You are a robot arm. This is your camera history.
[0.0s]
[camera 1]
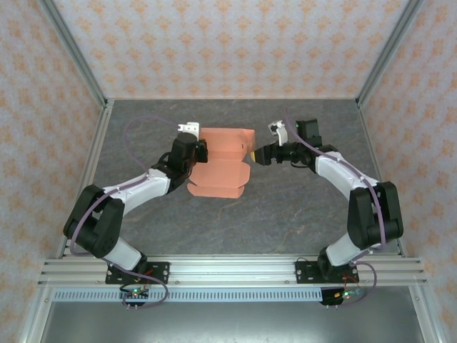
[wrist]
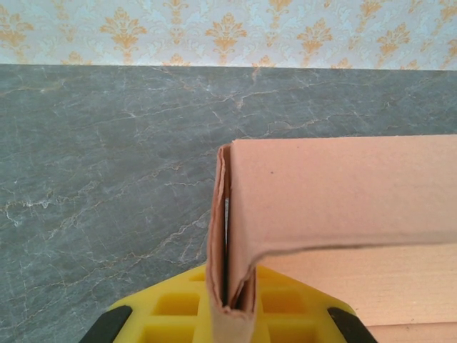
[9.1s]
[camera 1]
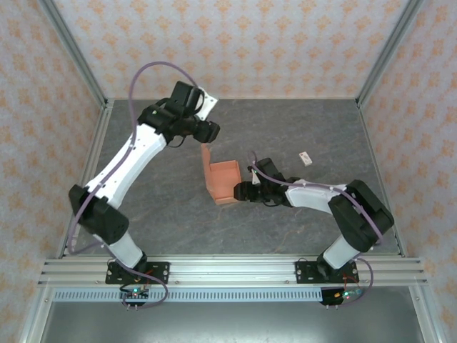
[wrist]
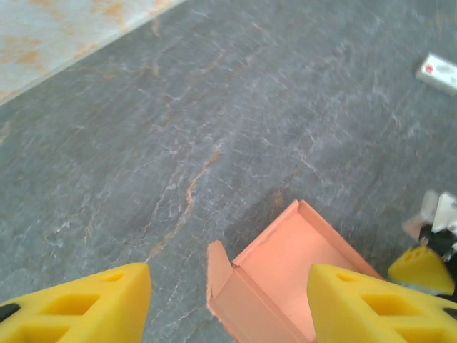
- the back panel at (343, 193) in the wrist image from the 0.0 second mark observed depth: 5.7 cm
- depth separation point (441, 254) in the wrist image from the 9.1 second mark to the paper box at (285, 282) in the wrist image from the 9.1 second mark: 11.3 cm
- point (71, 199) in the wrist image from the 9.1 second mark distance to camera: 37.3 cm
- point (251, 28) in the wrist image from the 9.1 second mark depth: 42.8 cm
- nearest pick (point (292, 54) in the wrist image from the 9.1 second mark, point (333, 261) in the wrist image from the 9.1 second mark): Point (333, 261) in the wrist image from the 9.1 second mark
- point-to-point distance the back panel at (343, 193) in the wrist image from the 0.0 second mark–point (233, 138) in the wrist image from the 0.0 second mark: 28.3 cm
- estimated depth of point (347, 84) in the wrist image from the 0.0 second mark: 43.7 cm
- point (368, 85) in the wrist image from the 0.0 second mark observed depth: 44.1 cm
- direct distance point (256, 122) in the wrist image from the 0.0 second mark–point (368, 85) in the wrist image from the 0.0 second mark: 21.8 cm
